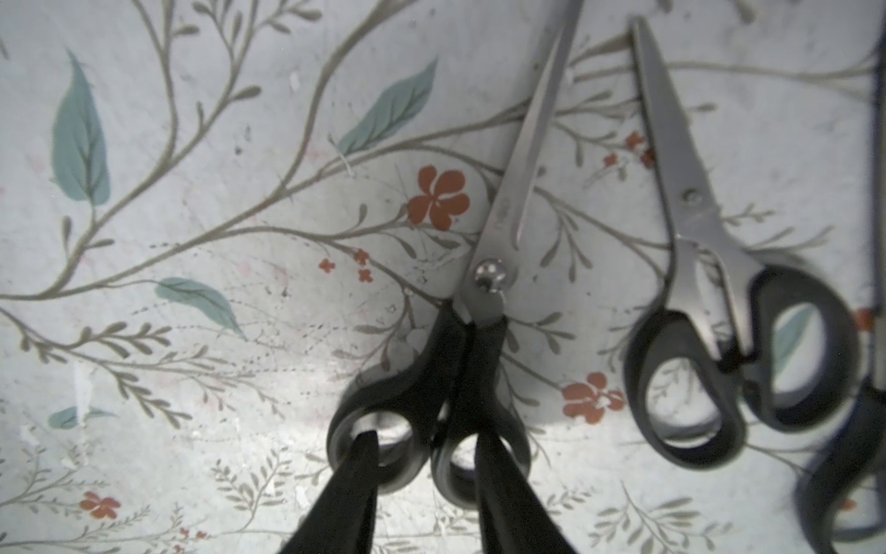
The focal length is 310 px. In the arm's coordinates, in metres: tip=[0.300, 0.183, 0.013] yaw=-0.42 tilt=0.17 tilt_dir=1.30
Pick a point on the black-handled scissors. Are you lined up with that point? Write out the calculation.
Black-handled scissors: pixel (675, 333)
Going straight down, the gripper lands at: (431, 445)
Gap right in the picture ≈ 0.066 m
Gap up in the picture ≈ 0.036 m
Picture right, in the arm's axes = (cos(yaw), sin(yaw)) = (cos(-0.42), sin(-0.42)) = (0.913, -0.408)
Picture up, in the arm's axes = (-sin(yaw), cos(yaw)) = (0.408, 0.913)
Move = gap right × picture right + gap up × picture up = 0.066 × (0.913, -0.408) + 0.036 × (0.408, 0.913) = (0.075, 0.006) m
New position = tip + move = (0.300, 0.183) + (0.075, 0.006) = (0.375, 0.189) m
Distance to move = √(0.075² + 0.006²) = 0.075 m
Lined up (within 0.02 m)? 0.075 ≥ 0.02, so no
